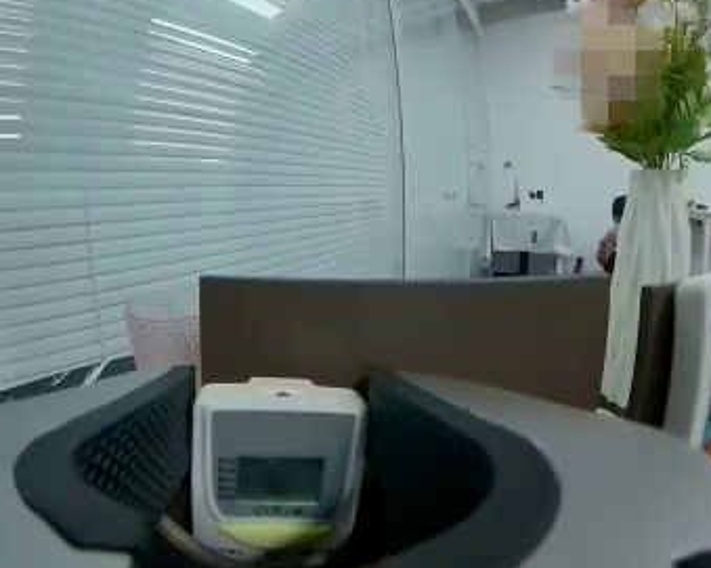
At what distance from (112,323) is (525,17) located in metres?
3.62

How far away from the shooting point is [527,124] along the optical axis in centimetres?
255.3

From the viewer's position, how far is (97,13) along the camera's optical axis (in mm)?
218

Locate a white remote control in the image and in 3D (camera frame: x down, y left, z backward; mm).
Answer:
(277, 470), at (66, 24, -105)

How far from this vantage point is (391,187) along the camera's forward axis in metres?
0.97

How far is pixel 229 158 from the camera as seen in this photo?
460 millimetres

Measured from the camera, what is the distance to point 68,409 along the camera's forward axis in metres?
0.06

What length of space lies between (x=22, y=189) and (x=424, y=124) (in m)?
1.27

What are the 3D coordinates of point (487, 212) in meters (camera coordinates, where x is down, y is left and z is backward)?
(-0.563, -1.129, -2.644)

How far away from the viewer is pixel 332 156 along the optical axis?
693 mm

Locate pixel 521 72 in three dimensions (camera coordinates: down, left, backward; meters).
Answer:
(-1.790, -1.601, -2.420)

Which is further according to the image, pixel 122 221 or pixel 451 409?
pixel 122 221

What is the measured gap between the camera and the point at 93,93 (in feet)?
0.83

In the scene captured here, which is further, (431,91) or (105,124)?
(431,91)

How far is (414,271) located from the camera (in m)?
1.20

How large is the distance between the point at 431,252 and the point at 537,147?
2.06 metres

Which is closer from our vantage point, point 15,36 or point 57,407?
point 57,407

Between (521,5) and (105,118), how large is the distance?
354.0 cm

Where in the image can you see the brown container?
(405, 340)
